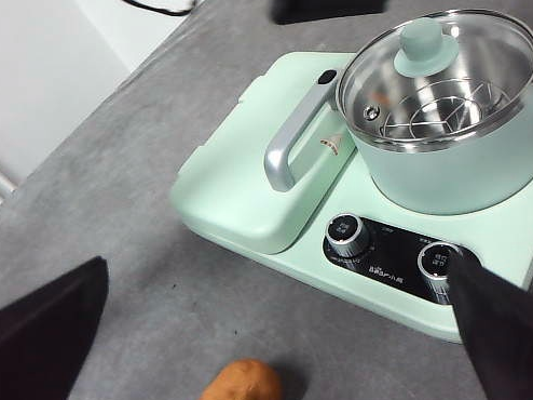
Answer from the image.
The z-distance from the camera to the potato is fifteen inches.
The lid knob sits fourteen inches from the camera.
